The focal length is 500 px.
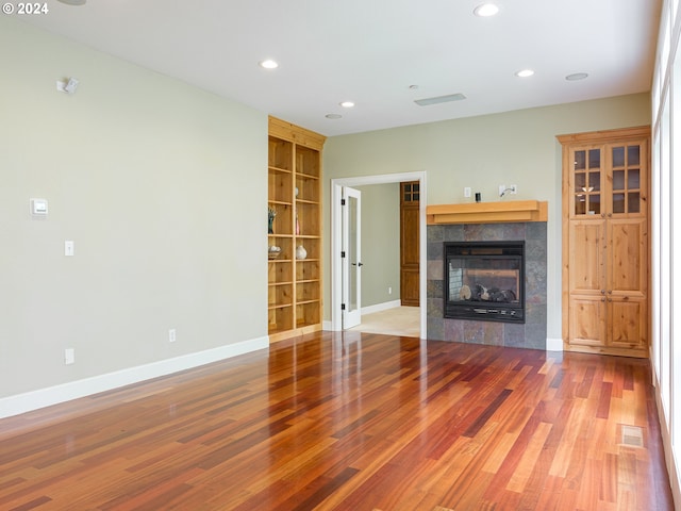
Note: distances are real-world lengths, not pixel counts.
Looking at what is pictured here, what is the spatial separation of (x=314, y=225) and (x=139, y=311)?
10.8 feet

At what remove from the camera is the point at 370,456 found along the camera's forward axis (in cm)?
275

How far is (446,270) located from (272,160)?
9.02 ft

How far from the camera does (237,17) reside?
3.55m

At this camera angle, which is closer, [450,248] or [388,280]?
[450,248]

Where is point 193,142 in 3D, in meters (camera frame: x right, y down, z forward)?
(-1.49, -1.14, 4.99)

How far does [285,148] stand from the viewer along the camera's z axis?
22.0ft

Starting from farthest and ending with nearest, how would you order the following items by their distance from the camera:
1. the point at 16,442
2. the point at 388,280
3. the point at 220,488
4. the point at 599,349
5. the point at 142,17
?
the point at 388,280, the point at 599,349, the point at 142,17, the point at 16,442, the point at 220,488

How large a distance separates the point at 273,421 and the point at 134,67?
10.8ft

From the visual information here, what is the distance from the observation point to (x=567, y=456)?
2.75 meters

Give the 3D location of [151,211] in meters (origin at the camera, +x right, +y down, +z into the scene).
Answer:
(-1.73, -0.40, 4.54)

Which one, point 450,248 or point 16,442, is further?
point 450,248

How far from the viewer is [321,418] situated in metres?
3.36

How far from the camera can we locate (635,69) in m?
4.57

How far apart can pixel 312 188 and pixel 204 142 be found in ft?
7.77

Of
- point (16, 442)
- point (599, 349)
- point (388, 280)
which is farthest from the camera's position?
point (388, 280)

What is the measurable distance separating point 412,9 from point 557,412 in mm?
2994

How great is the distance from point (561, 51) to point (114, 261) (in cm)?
417

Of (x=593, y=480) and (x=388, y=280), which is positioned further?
(x=388, y=280)

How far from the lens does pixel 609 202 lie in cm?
546

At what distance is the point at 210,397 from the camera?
3898 mm

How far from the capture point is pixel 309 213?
7305 mm

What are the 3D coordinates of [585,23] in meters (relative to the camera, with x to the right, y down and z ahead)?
(1.81, -1.71, 3.66)
